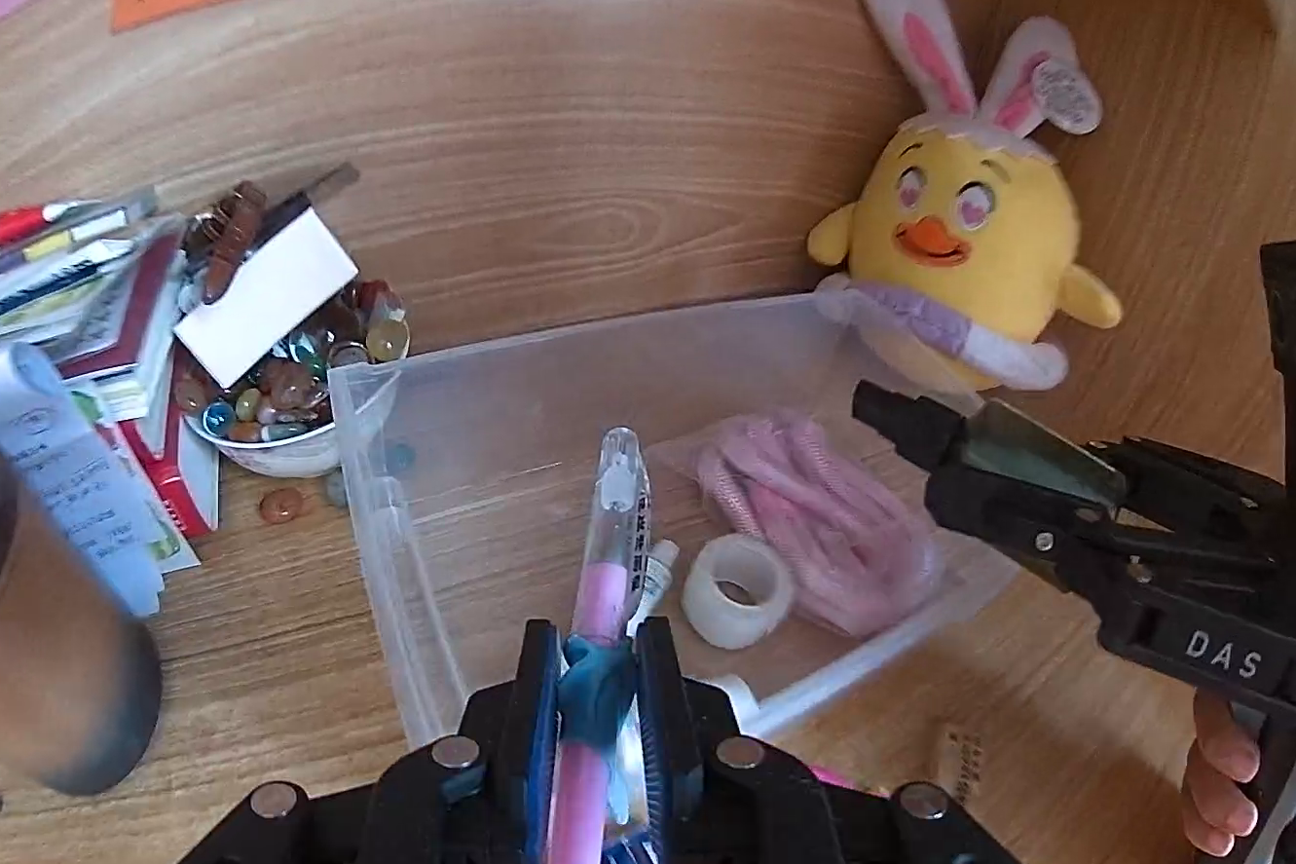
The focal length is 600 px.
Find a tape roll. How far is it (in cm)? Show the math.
Position in the image: (733, 558)
Endpoints: (693, 626), (778, 555)
Size in the image = sqrt((778 - 693)**2 + (626 - 555)**2) = 111 px
Physical size ~ 4.1 cm
Depth = focal length * physical size / size in the image = 600 * 4.1 / 111 = 22.2 cm
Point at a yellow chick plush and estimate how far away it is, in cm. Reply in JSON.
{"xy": [960, 229], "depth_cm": 26.6}
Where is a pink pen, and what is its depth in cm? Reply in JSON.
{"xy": [619, 506], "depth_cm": 13.7}
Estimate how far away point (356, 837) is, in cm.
6.4
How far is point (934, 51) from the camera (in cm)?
24.7
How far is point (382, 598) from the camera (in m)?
0.140
